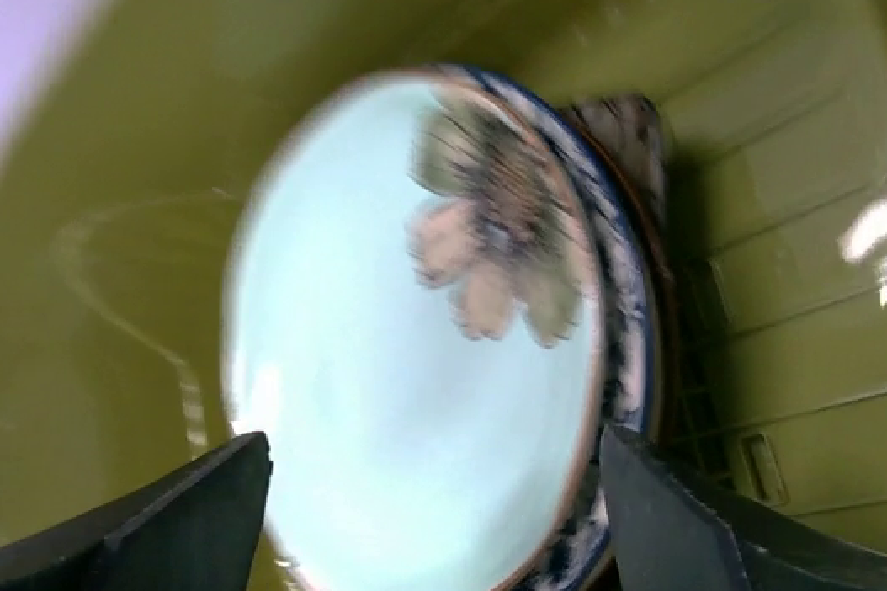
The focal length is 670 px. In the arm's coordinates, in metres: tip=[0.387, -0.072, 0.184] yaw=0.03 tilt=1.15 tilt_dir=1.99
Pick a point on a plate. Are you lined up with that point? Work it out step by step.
Plate: pixel (414, 349)
Spot straight below the gripper: (574, 444)
Offset right in the picture ≈ -0.064 m
Offset up in the picture ≈ 0.034 m
Picture right, in the arm's axes = (cos(yaw), sin(yaw)) = (cos(0.03), sin(0.03)) = (1.000, 0.030)
Picture up, in the arm's axes = (-sin(yaw), cos(yaw)) = (-0.030, 1.000)
Move = offset right · picture right + offset up · picture up = -0.064 · (1.000, 0.030) + 0.034 · (-0.030, 1.000) = (-0.065, 0.032) m
Target = tip + move = (0.387, -0.072) + (-0.065, 0.032) = (0.322, -0.040) m
Distance to move = √((-0.065)² + 0.032²) = 0.072 m
Lined up (within 0.02 m)? 0.072 ≥ 0.02, so no
